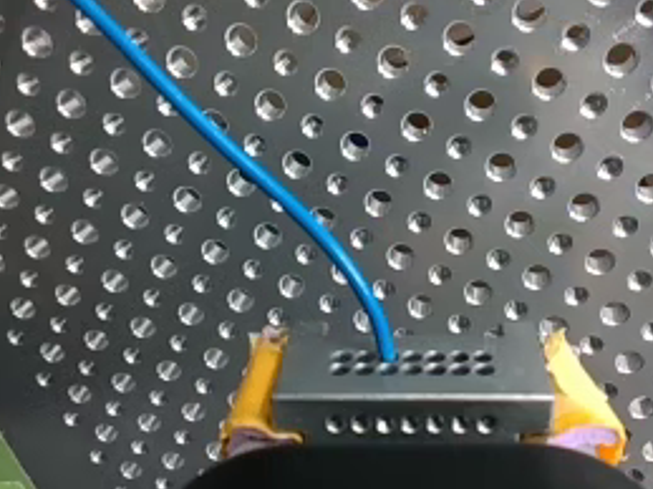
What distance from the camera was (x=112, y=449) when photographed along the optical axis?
1.030 feet

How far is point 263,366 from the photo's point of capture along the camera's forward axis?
12.3cm

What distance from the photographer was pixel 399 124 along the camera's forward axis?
0.744 feet

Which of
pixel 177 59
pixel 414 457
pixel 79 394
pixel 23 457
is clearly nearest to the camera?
pixel 414 457

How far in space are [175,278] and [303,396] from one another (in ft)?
0.551

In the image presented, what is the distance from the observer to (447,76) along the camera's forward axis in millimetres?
218

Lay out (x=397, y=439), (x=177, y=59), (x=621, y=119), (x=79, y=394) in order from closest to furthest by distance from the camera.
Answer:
(x=397, y=439) < (x=621, y=119) < (x=177, y=59) < (x=79, y=394)

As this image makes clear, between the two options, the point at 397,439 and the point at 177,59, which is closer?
the point at 397,439

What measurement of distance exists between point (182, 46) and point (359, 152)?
0.198 ft

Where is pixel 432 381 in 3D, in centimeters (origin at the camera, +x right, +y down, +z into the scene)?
(1.5, 2.0, 10.9)

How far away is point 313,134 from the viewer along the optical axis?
0.771ft

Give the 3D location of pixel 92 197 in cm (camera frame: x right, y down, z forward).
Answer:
(-7.8, -1.6, 26.3)

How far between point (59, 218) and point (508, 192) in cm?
15.1

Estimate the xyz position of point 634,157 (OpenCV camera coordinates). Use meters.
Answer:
(0.090, -0.026, 0.216)

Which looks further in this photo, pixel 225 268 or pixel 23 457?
pixel 23 457

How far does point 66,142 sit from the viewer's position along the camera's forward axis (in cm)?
25.6

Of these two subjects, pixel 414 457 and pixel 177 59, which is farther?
pixel 177 59

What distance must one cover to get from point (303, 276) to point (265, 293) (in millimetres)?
16

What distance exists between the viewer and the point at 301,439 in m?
0.112

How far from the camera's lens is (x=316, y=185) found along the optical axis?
0.242 m

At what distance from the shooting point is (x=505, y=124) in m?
0.220

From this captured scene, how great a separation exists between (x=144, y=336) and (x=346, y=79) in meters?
0.125

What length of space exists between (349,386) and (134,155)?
0.162 meters
